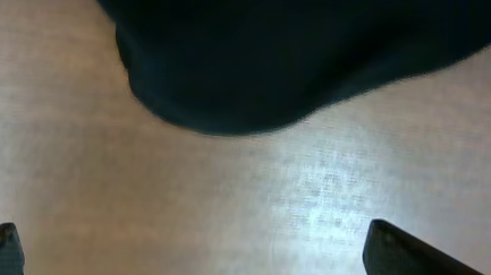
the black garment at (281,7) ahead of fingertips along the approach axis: 5.8 centimeters
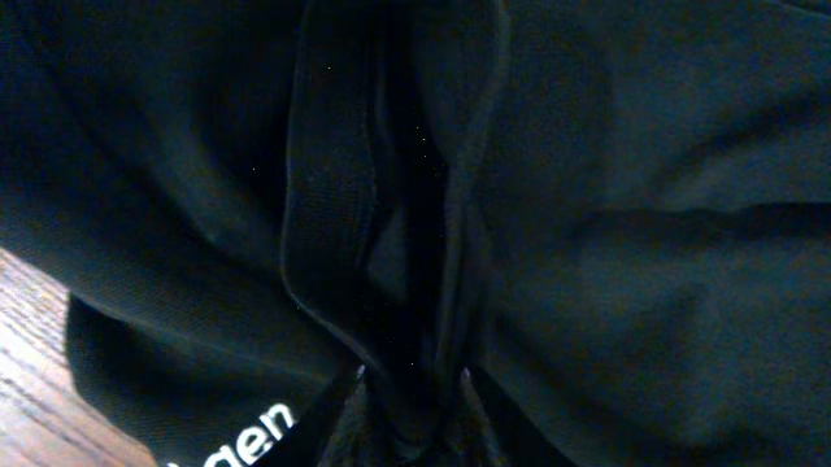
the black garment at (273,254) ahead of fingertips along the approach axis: 5.0 centimeters
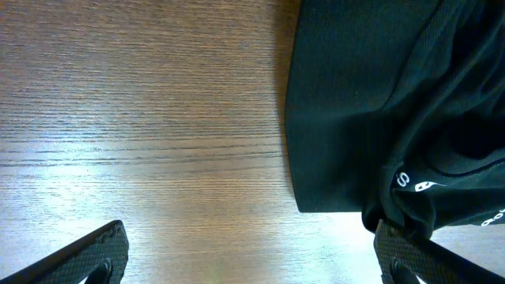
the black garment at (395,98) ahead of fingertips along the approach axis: 6.5 centimeters
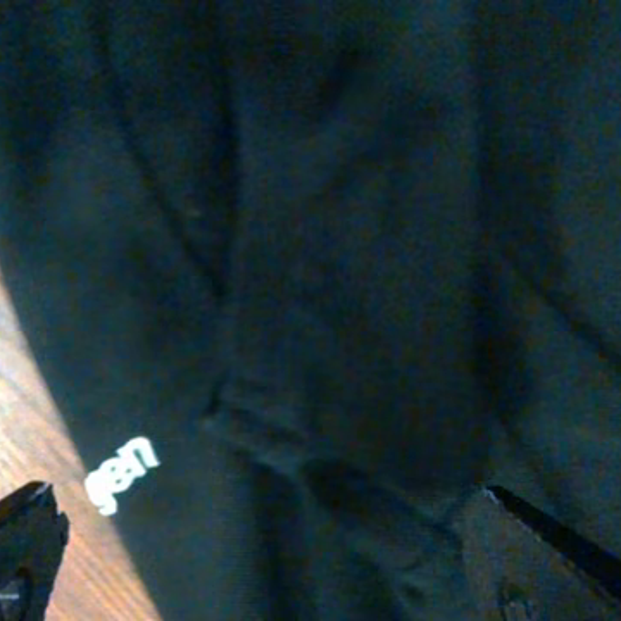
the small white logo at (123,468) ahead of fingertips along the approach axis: 4.8 centimeters
